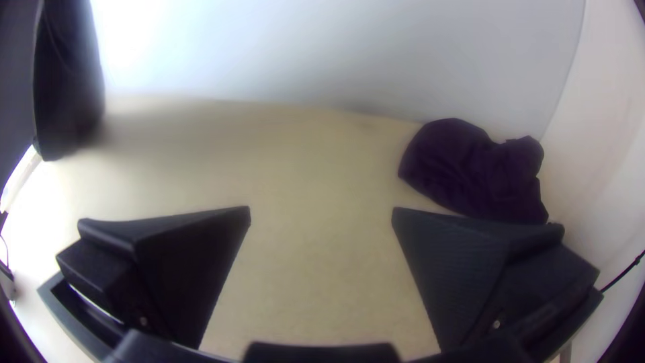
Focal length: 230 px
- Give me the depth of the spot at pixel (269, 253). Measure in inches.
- about 9.0 inches
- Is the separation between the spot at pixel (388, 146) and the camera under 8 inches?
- no
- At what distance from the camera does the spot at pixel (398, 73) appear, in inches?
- about 19.2 inches
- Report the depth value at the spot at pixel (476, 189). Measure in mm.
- about 253 millimeters
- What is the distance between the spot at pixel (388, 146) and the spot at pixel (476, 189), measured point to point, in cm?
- about 16.6 centimeters
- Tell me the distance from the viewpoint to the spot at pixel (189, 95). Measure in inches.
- about 24.3 inches
